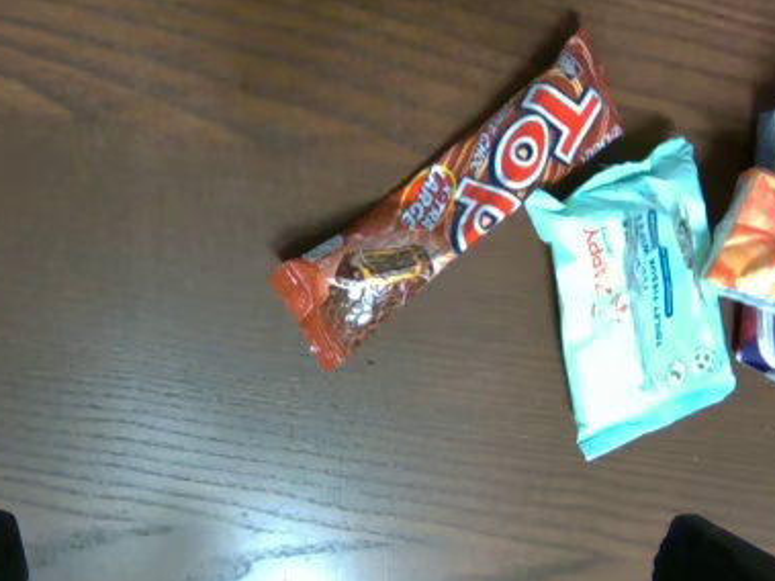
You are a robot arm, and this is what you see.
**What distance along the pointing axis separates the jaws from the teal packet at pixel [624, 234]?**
7.7 inches

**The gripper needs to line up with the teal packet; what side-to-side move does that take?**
Right by 4.8 inches

